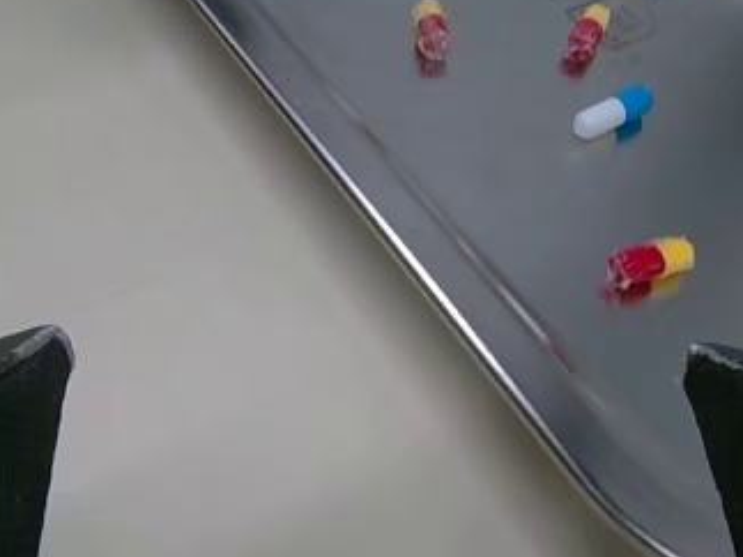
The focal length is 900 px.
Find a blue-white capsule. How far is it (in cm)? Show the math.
Pixel: (629, 104)
Opposite edges: (576, 131), (652, 96)
Size in the image = √((652 - 576)² + (131 - 96)²) = 84 px
Real size ≈ 2.1 cm
Distance = focal length · real size / size in the image = 900 · 2.1 / 84 = 22.5 cm
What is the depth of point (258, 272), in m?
0.20
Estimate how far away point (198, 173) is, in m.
0.21
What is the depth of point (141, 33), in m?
0.24
